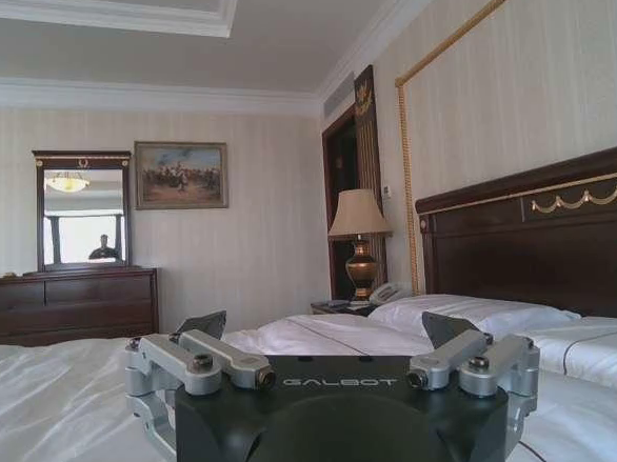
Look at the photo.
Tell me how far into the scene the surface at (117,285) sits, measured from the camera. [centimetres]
It's 304.0 cm away.
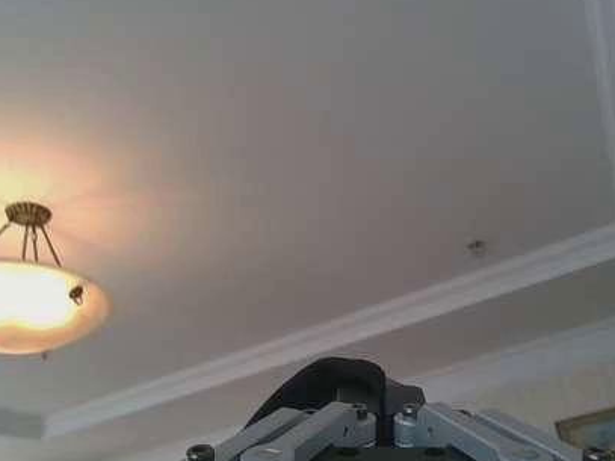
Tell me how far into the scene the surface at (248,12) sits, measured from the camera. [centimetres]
It's 148.3 cm away.
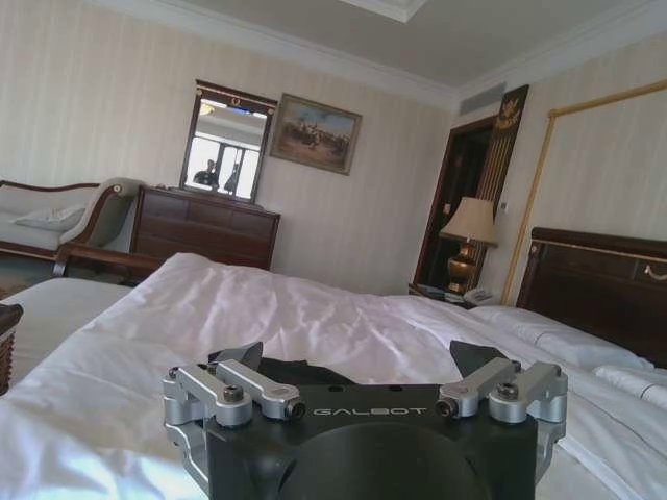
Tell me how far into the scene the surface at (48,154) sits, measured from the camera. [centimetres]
It's 352.5 cm away.
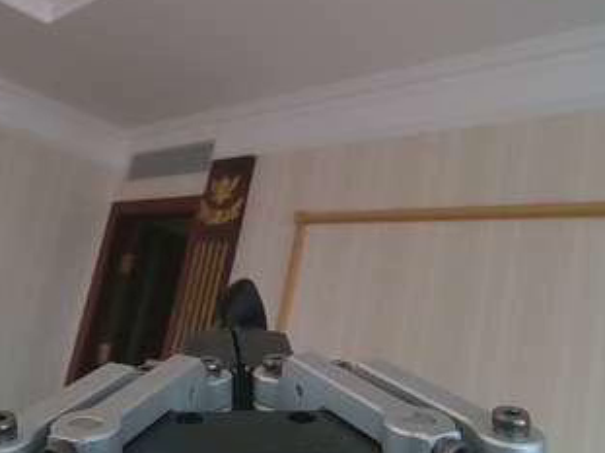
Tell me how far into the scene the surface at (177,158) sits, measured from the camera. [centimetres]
It's 379.4 cm away.
